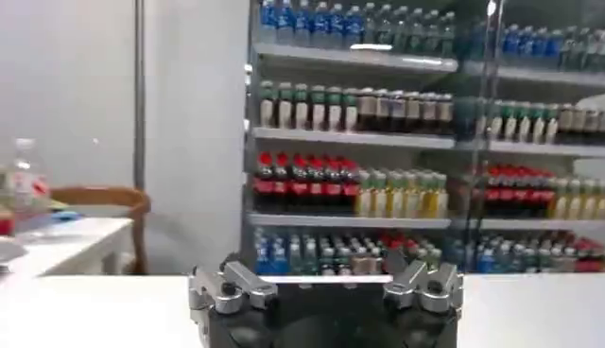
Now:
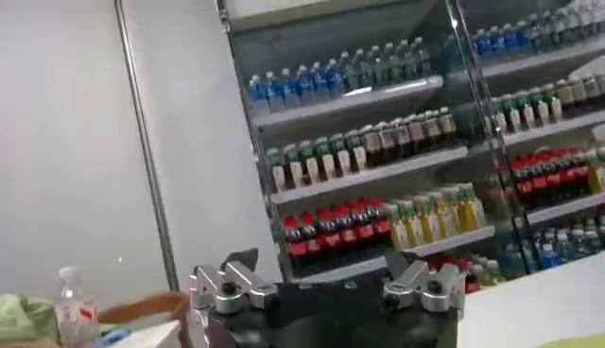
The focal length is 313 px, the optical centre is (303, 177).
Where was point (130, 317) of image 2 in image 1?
[86, 201]
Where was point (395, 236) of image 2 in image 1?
[358, 203]
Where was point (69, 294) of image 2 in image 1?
[24, 166]
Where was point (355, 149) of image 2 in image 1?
[349, 108]
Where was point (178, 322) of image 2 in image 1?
[133, 221]
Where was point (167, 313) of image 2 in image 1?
[125, 208]
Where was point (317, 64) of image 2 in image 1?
[338, 6]
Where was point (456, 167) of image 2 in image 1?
[437, 156]
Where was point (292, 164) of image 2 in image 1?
[283, 102]
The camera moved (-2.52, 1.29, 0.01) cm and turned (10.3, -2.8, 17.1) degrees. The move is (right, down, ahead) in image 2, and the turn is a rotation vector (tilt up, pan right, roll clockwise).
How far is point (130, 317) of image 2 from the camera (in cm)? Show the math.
In image 1: (86, 201)
Lens distortion: small
Corrected for the turn = (86, 201) rotated by (-10.3, 2.8, -17.1) degrees = (123, 319)
Parallax in x = 123 - 130 = -7 px, too small to triangulate
Depth ≈ 143.1 cm
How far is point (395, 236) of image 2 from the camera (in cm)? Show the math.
In image 1: (358, 203)
Lens distortion: small
Corrected for the turn = (358, 203) rotated by (-10.3, 2.8, -17.1) degrees = (389, 240)
Parallax in x = 389 - 395 = -6 px, too small to triangulate
Depth ≈ 130.5 cm
